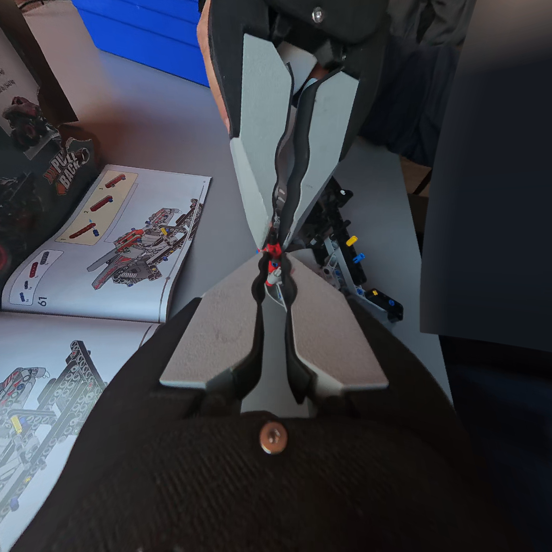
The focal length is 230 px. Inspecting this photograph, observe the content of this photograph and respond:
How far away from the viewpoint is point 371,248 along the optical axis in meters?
0.263

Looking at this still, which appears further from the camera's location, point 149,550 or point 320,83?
point 320,83

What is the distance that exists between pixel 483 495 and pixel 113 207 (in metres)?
0.320

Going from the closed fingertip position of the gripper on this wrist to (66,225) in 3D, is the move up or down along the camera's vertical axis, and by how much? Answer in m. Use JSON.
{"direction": "up", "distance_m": 0.035}

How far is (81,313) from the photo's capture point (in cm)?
18.8

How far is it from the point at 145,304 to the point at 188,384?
0.152 metres

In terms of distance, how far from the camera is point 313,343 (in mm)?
76

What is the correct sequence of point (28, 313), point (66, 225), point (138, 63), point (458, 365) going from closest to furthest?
point (28, 313), point (458, 365), point (66, 225), point (138, 63)

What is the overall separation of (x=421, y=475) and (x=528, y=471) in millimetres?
204

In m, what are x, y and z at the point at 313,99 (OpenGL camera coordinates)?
(0.020, 0.093, -0.121)

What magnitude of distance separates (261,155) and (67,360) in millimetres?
183

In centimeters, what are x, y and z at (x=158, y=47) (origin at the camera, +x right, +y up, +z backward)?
(-19.1, 37.2, -37.6)

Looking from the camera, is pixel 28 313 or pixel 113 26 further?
pixel 113 26

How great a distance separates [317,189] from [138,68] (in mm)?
492

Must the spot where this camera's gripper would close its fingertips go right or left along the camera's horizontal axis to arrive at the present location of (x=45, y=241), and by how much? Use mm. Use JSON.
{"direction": "left", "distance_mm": 212}

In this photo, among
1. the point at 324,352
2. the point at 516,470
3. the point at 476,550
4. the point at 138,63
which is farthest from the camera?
the point at 138,63

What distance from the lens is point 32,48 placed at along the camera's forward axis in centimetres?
23.9

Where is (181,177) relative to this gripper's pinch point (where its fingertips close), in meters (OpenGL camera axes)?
(-0.116, 0.107, -0.133)

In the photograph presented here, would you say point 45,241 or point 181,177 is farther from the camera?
point 181,177

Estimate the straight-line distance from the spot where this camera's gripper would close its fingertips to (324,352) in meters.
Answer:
0.090

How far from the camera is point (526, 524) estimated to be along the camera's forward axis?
0.494ft

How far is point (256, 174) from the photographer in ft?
0.408

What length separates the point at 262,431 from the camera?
2.02 inches

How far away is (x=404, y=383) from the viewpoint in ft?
0.211

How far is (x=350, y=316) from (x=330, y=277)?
0.282ft

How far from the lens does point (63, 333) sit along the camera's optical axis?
6.54 inches

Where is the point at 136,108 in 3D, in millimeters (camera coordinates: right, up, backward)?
(-210, 252, -348)
